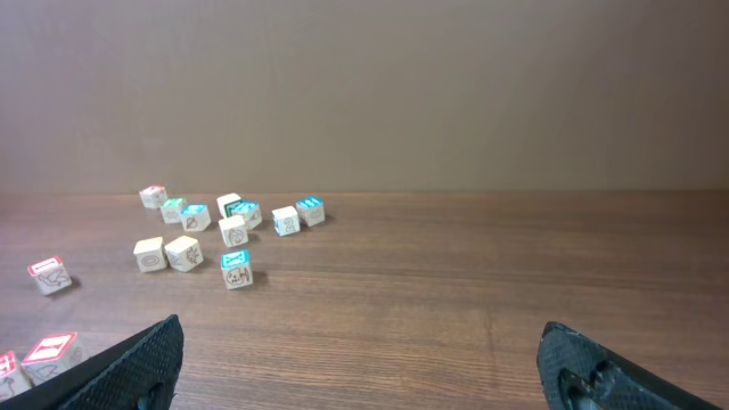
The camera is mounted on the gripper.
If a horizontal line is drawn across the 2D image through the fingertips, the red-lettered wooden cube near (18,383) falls below it.
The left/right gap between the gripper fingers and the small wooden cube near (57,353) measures 25cm to the left.
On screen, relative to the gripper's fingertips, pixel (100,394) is lower.
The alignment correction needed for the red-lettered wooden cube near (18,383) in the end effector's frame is 28cm to the left and 18cm down.
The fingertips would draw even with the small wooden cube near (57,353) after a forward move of 15cm.
